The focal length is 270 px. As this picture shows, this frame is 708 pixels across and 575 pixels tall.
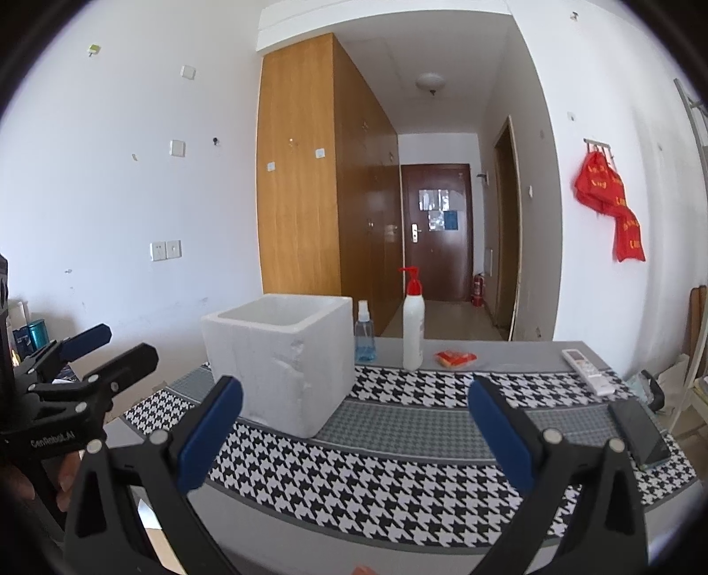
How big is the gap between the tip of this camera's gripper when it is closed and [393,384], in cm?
36.1

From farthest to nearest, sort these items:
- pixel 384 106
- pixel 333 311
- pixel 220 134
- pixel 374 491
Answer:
1. pixel 384 106
2. pixel 220 134
3. pixel 333 311
4. pixel 374 491

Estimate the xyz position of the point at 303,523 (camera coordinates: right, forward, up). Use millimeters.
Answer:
(-50, 198, -219)

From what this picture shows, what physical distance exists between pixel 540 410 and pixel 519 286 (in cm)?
188.4

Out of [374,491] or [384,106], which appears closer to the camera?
[374,491]

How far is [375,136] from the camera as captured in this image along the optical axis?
226.4 centimetres

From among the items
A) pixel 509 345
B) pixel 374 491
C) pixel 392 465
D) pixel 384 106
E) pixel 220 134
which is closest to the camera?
pixel 374 491

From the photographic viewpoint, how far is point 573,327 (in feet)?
3.68

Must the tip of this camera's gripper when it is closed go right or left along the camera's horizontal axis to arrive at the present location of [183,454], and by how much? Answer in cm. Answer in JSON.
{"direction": "left", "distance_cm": 5.2}

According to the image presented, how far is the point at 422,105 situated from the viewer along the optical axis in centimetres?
247.3

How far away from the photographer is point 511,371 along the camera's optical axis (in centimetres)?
45.5

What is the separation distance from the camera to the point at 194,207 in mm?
1171

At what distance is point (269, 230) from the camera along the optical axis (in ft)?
5.51

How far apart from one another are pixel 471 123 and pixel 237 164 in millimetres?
3070

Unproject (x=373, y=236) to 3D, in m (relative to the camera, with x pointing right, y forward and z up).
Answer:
(0.160, 2.289, 0.557)

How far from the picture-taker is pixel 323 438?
1.090 feet

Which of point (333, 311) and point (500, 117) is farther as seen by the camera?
point (500, 117)

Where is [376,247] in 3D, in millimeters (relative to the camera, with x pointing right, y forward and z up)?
(196, 2417, 489)

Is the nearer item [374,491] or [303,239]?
[374,491]

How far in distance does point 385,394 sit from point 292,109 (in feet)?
5.84

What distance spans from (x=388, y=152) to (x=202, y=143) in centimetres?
233.9

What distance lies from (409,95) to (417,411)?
9.960 ft

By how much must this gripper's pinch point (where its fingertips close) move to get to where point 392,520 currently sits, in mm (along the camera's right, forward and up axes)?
(36, 69, -178)

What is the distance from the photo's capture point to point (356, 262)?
6.156ft

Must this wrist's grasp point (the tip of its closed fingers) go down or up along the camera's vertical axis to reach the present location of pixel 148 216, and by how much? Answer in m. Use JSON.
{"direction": "up", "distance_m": 0.415}

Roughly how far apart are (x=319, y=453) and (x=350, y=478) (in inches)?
2.33

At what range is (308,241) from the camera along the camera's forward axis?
1611mm
